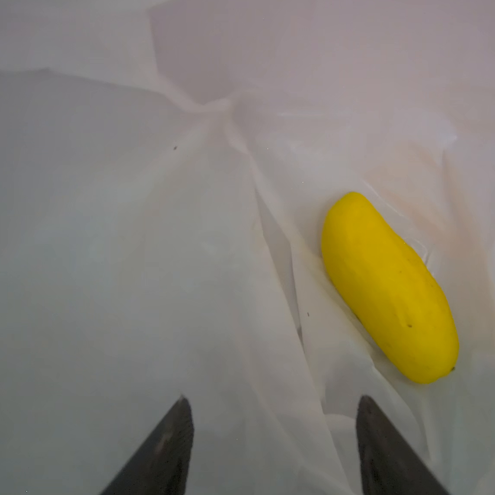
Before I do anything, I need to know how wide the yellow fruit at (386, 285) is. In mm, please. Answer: About 56 mm
